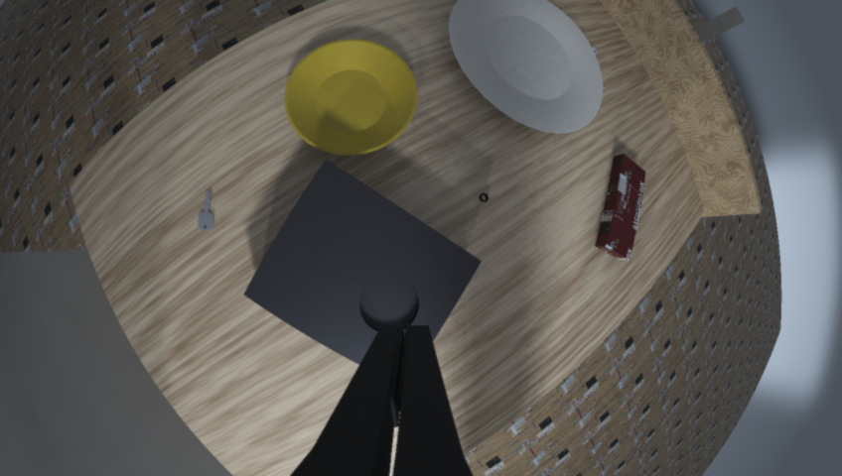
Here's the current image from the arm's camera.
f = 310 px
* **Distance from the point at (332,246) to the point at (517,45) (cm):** 35.6
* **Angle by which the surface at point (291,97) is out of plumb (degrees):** 56
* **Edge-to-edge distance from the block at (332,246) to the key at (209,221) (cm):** 7.8
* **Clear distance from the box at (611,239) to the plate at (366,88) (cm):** 28.8
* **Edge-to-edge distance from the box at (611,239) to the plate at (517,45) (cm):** 6.7
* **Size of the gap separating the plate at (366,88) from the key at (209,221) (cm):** 11.5
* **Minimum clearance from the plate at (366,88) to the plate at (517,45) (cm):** 6.2
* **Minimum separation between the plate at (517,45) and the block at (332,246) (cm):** 16.6
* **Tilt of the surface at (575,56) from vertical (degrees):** 73
